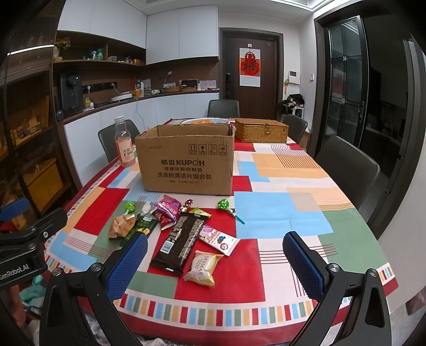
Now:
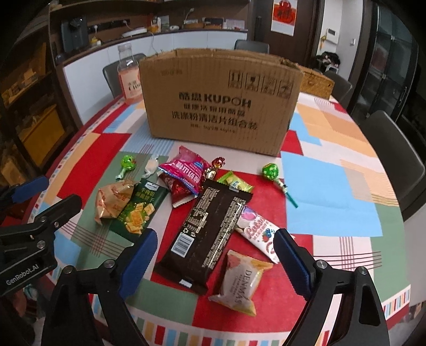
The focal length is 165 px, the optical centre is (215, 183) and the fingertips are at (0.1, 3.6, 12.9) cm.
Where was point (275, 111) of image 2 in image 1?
[220, 165]
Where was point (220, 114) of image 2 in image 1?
[187, 172]
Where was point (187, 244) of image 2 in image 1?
[169, 246]
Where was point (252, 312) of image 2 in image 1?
[211, 281]
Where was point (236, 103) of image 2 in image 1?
[195, 164]
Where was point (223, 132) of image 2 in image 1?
[191, 183]
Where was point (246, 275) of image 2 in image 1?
[205, 258]
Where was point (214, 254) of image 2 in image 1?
[186, 250]
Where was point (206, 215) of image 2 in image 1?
[180, 230]
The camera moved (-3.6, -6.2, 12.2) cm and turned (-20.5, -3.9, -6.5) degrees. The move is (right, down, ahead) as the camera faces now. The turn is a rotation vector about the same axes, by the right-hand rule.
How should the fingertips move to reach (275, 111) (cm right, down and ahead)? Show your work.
In image 1: (220, 165)
Lens distortion: too large to triangulate
Depth ≈ 19.6 cm
Right of the camera ≈ 8.1 cm
Down from the camera ≈ -9.7 cm
Offset = (right, down, depth) - fingertips = (8.1, -9.7, 19.6) - (0.1, 3.6, 12.9) = (8.0, -13.3, 6.7) cm
Between the fingers? no
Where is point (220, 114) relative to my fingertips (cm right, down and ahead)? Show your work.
In image 1: (187, 172)
Lens distortion: too large to triangulate
Depth ≈ 22.2 cm
Right of the camera ≈ 0.6 cm
Down from the camera ≈ -9.9 cm
Offset = (right, down, depth) - fingertips = (0.6, -9.9, 22.2) - (0.1, 3.6, 12.9) = (0.5, -13.5, 9.3) cm
Between the fingers? no
